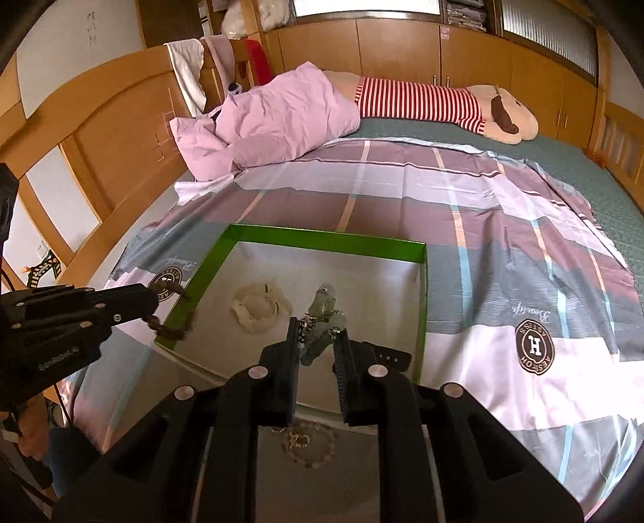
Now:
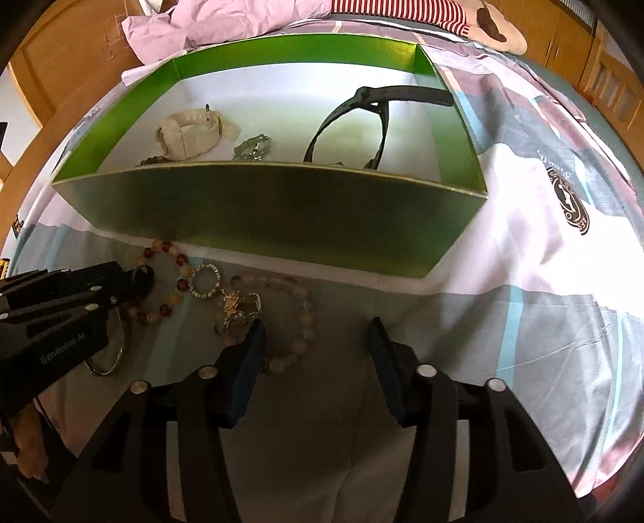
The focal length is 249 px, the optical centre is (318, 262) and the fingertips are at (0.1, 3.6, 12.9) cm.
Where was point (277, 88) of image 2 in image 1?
[316, 264]
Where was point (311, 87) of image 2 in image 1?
[342, 267]
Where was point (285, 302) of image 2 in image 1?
[322, 438]
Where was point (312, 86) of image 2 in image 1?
[343, 267]
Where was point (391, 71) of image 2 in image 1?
[403, 262]
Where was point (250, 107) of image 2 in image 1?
[298, 282]
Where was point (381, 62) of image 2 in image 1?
[396, 255]
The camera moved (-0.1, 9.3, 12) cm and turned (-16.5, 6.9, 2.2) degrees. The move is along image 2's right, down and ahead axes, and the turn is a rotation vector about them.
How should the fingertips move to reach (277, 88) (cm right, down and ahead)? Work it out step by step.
In image 1: (316, 264)
Lens distortion: too large to triangulate
Estimated depth ≈ 21.6 cm
Right of the camera ≈ -4.4 cm
Down from the camera ≈ -18.6 cm
Offset = (right, down, depth) - fingertips = (-4.4, -18.6, 21.6) - (0.1, 3.6, 12.9) = (-4.5, -22.2, 8.7) cm
If I closed now, would that point be between the fingertips? no
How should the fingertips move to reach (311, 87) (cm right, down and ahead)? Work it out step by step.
In image 1: (342, 267)
Lens distortion: too large to triangulate
Estimated depth ≈ 21.0 cm
Right of the camera ≈ -0.7 cm
Down from the camera ≈ -18.1 cm
Offset = (right, down, depth) - fingertips = (-0.7, -18.1, 21.0) - (0.1, 3.6, 12.9) = (-0.8, -21.7, 8.1) cm
If I closed now, would that point be between the fingertips? no
